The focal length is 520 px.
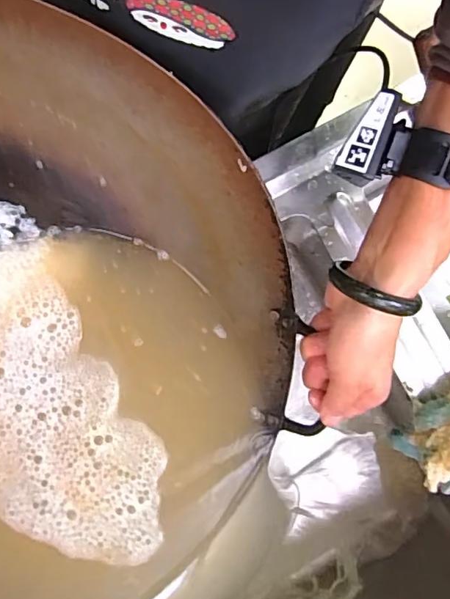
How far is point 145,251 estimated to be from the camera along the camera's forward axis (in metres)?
0.462

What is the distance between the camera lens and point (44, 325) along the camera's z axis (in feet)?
1.519

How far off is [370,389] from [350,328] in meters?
0.049

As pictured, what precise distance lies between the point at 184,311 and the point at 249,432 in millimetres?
114

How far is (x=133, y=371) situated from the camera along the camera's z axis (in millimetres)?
460

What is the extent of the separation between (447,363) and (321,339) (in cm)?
18.5

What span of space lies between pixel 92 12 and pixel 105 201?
0.561ft

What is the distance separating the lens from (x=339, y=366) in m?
0.359

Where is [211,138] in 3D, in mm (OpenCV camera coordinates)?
(-7, -117, 354)

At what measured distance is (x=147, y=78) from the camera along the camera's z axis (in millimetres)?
326

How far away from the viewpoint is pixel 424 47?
430 millimetres

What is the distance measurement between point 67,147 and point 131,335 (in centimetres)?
16.3

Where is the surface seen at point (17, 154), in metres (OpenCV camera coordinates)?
(-0.158, -0.119, 0.409)

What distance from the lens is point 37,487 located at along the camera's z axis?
18.14 inches

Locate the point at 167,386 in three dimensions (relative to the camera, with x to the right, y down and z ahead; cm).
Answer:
(-4.4, 6.6, 46.0)

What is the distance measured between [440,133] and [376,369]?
16.5cm

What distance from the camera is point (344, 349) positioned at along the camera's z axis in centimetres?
35.2

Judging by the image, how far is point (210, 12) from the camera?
26.7 centimetres
